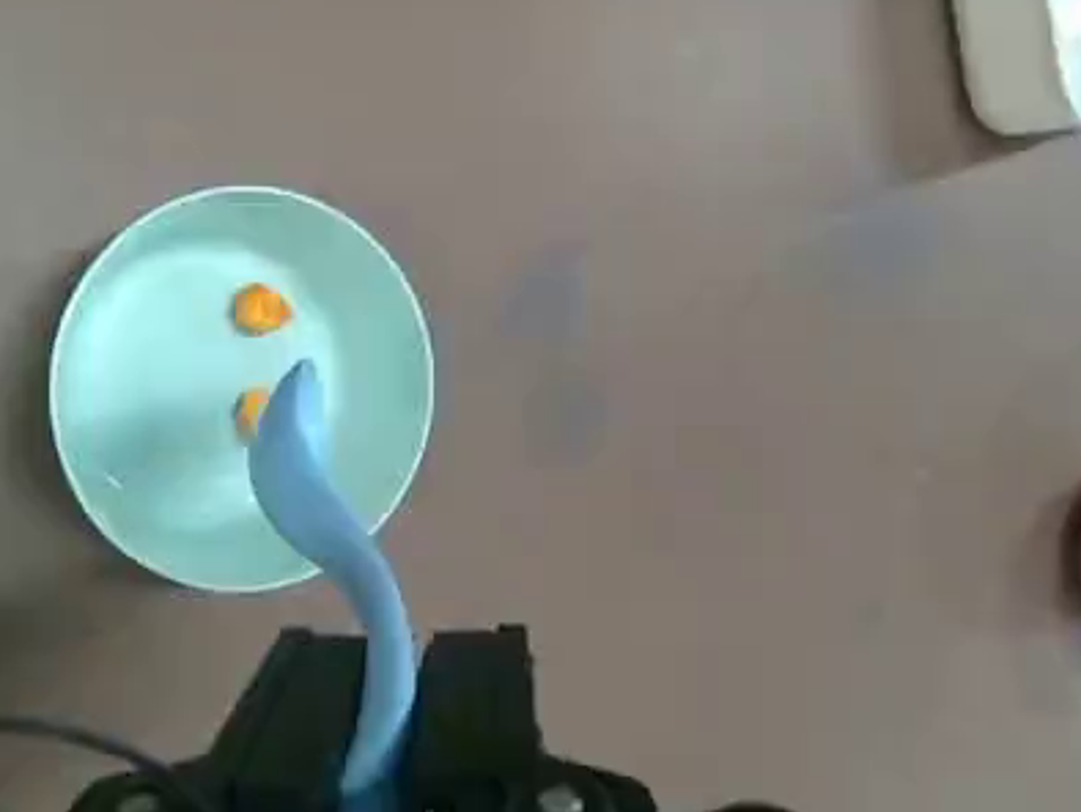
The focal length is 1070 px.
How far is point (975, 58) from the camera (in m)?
0.57
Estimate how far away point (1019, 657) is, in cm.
62.6
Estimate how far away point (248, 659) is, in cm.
35.9
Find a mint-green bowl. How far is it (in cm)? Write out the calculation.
Location: (155, 366)
Opposite edges: (241, 187), (241, 591)
Span in the image = 591 - 187 = 404 px
Real span ~ 12.1 cm
Distance = focal length * real span / span in the image = 1070 * 12.1 / 404 = 32.0 cm
